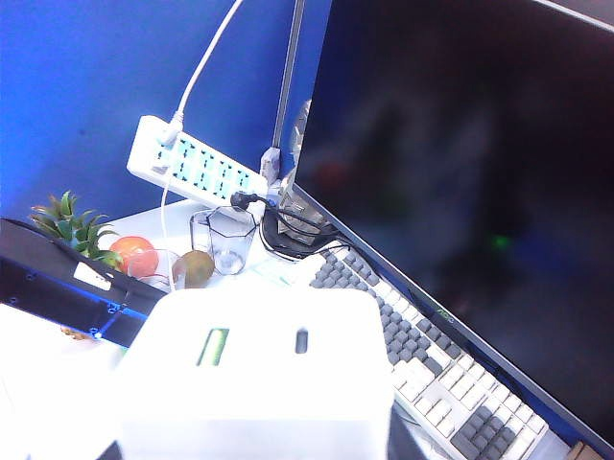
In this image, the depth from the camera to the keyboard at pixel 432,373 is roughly 66 cm.
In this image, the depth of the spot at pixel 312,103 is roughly 60 cm.
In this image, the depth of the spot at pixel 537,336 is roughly 48 cm.
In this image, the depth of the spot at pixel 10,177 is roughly 64 cm.
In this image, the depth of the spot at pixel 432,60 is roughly 45 cm.
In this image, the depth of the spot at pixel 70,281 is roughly 32 cm.
